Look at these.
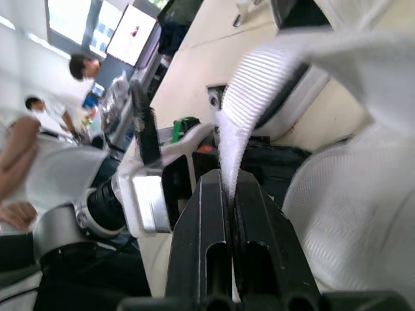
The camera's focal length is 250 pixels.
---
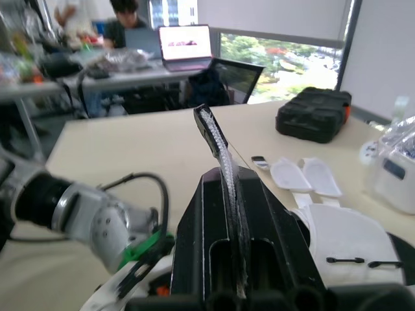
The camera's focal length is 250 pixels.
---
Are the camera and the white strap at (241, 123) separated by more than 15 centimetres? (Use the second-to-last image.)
no
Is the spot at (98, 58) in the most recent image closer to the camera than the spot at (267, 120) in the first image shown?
no
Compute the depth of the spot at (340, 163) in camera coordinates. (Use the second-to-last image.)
11.8 centimetres
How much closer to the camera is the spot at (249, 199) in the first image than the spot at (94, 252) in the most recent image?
16.9 centimetres
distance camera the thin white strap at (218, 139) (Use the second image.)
8.7 centimetres
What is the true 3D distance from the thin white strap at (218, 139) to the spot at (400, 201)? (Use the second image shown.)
38.4 centimetres
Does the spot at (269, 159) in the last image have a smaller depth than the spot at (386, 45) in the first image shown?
no
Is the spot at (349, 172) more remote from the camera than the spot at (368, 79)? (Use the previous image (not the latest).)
yes
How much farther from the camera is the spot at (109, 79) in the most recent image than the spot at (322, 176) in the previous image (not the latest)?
110.0 centimetres
